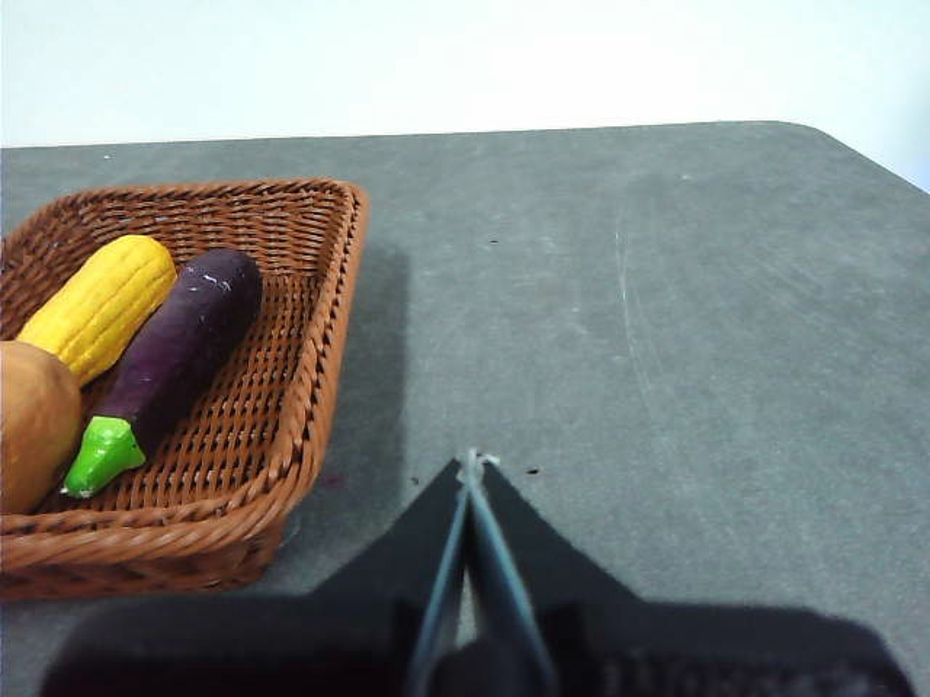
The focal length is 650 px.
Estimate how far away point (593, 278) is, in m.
0.443
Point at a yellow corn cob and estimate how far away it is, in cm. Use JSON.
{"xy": [102, 305], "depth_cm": 32.3}
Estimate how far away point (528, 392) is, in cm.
34.2
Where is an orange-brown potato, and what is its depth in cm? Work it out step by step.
Location: (26, 421)
Opposite edges: (41, 350), (41, 500)
Size in pixels = 500 − 350 = 150 px
True size ≈ 5.8 cm
Depth = focal length × true size ÷ size in pixels = 650 × 5.8 ÷ 150 = 25.1 cm
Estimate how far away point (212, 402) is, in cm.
32.1
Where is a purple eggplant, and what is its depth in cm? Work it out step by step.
Location: (176, 356)
Opposite edges: (126, 354), (194, 403)
Size in pixels = √((194 − 126)² + (403 − 354)²) = 84 px
True size ≈ 3.6 cm
Depth = focal length × true size ÷ size in pixels = 650 × 3.6 ÷ 84 = 27.9 cm
